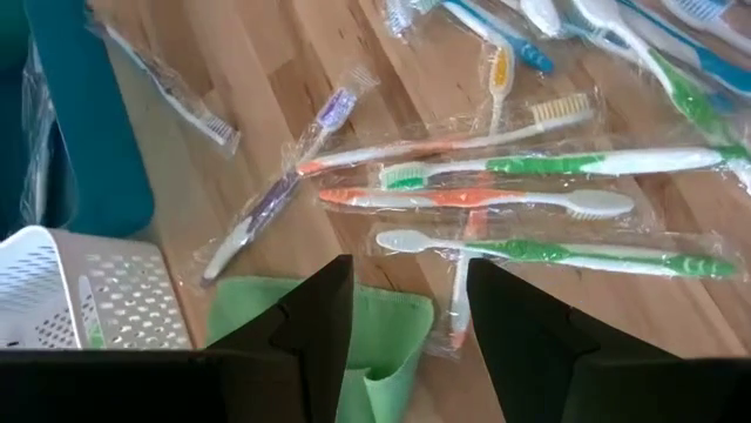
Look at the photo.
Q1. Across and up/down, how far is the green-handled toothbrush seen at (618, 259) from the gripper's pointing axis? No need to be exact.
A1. It's 0.12 metres right and 0.04 metres down in the gripper's frame.

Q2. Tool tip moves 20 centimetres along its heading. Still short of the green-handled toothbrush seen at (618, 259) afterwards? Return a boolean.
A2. false

